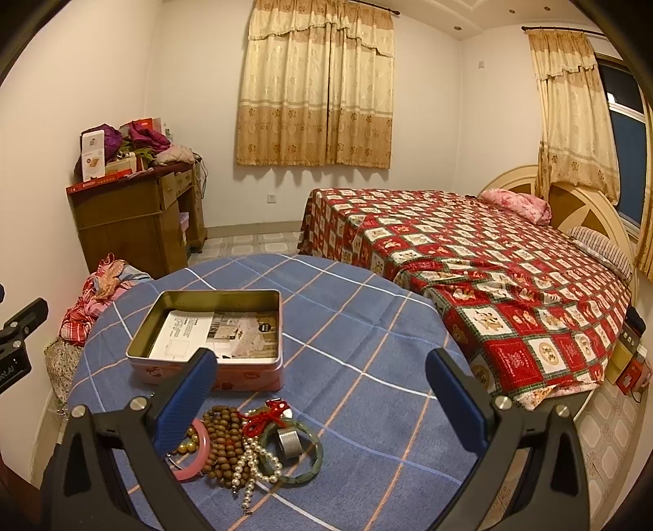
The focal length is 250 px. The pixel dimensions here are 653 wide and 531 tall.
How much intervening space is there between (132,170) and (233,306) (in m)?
1.22

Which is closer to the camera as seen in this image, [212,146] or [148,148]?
[148,148]

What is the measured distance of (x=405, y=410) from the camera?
0.24 m

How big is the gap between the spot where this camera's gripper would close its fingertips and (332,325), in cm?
25.9

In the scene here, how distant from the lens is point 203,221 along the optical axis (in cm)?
225.1

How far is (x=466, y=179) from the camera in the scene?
7.907 ft

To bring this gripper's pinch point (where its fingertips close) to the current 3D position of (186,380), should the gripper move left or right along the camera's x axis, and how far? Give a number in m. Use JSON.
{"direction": "left", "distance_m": 0.050}

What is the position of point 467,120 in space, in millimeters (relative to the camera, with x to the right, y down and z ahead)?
(1772, -1873, 2134)

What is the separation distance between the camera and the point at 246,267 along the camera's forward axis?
0.52m

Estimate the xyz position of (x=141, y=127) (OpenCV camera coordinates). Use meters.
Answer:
(-1.170, -0.998, 1.108)

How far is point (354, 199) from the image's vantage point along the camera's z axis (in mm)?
1253

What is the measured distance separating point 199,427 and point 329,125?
243.6 cm

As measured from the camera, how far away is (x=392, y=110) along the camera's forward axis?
2.10 metres

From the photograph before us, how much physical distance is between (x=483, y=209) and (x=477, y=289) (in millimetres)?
1455

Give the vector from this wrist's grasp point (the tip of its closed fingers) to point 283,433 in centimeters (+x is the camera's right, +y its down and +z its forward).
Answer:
(-3.3, 10.5, 6.7)

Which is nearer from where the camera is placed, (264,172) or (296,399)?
(296,399)

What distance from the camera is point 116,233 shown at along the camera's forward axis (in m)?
0.99

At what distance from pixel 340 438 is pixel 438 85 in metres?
3.31

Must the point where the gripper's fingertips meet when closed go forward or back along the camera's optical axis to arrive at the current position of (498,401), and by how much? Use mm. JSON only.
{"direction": "back", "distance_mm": 69}

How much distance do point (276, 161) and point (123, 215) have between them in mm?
1493

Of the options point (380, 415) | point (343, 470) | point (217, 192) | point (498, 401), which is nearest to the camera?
point (498, 401)

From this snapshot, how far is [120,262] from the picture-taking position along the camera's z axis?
101.9 centimetres

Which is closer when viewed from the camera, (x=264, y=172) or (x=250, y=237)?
(x=264, y=172)

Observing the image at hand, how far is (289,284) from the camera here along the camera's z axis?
481mm

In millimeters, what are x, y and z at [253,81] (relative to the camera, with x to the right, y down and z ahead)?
(-577, -1747, 1654)

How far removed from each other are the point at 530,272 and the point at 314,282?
0.71 metres

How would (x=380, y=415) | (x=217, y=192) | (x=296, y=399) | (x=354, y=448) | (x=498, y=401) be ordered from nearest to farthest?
(x=498, y=401)
(x=354, y=448)
(x=380, y=415)
(x=296, y=399)
(x=217, y=192)
